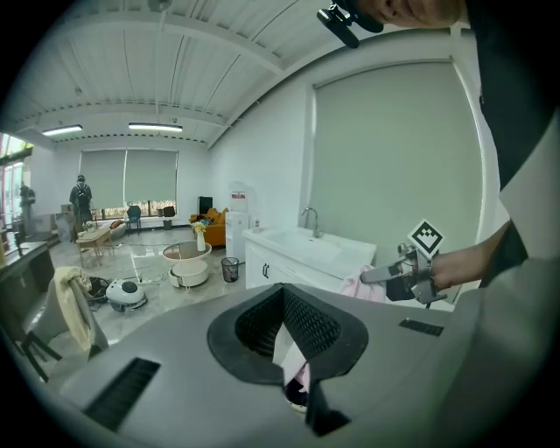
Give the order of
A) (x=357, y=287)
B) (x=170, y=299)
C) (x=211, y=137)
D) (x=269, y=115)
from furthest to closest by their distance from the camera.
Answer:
(x=211, y=137)
(x=269, y=115)
(x=170, y=299)
(x=357, y=287)

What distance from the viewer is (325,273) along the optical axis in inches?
25.76

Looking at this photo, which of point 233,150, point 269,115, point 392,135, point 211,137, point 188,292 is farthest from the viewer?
point 211,137

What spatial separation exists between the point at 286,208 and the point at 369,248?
0.95 m

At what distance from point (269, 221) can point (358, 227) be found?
1080mm

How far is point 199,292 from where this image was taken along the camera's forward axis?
1.32 metres

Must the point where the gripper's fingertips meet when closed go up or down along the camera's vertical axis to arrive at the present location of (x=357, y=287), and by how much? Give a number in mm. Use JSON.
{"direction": "down", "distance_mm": 91}

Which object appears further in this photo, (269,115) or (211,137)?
(211,137)

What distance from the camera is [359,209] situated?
3.575 feet

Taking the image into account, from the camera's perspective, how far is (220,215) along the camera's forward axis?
2917 mm

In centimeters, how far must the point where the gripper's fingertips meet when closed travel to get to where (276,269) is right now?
90.2

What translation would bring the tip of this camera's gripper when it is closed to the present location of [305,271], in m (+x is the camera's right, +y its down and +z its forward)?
(0.136, 0.249, 0.644)

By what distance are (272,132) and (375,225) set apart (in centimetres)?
169.2

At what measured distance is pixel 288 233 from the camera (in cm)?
134.1

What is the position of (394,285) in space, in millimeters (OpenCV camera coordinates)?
(243, 140, 218)

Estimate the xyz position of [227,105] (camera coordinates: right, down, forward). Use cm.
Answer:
(-107.4, -232.1, 202.7)

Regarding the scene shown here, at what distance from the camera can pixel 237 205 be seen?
202.5 centimetres

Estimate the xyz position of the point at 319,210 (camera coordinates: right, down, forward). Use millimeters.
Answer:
(410, -117, 1387)

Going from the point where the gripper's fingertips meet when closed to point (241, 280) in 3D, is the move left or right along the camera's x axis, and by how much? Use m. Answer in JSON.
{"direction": "left", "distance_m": 0.555}

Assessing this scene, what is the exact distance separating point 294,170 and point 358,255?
3.464ft

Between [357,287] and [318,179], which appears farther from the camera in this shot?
[318,179]

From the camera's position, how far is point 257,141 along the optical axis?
6.210 ft

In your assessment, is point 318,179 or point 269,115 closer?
point 318,179

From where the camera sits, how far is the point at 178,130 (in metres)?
2.11

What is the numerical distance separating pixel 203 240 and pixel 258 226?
801 millimetres

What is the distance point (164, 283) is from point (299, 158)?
2.29 m

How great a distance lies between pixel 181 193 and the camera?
376.7 centimetres
